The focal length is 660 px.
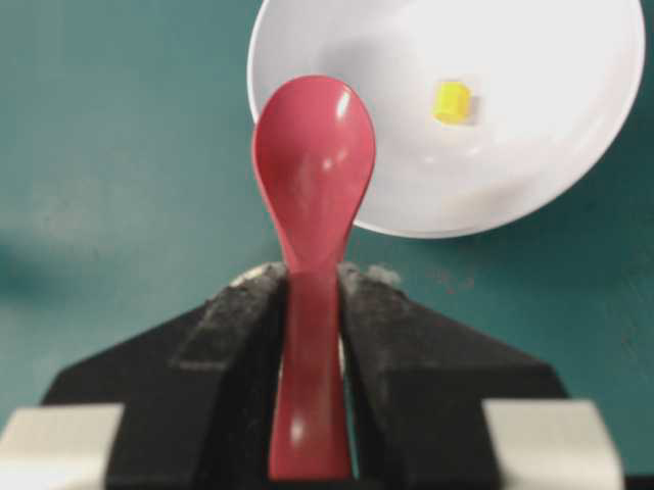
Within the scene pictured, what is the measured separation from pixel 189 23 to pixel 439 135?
158 mm

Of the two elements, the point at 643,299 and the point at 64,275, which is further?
the point at 64,275

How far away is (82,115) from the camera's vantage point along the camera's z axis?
0.37m

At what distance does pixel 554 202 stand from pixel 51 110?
10.77 inches

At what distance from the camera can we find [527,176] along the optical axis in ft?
0.90

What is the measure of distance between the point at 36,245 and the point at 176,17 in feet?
0.48

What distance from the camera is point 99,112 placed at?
0.37 meters

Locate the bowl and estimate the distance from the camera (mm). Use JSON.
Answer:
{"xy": [531, 164], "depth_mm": 277}

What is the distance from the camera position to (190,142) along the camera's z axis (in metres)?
0.35

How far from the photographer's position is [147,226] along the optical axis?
345mm

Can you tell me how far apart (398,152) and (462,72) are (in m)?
0.05

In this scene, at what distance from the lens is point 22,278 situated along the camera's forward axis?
0.35 meters

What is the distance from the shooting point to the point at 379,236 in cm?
31.5

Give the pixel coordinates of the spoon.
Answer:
(314, 143)

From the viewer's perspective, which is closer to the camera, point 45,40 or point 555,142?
point 555,142

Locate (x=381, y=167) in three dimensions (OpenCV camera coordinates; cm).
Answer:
(2.7, -4.0, 30.3)

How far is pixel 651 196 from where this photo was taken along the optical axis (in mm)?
292

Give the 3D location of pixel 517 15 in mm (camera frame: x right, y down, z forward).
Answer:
(86, -106, 294)
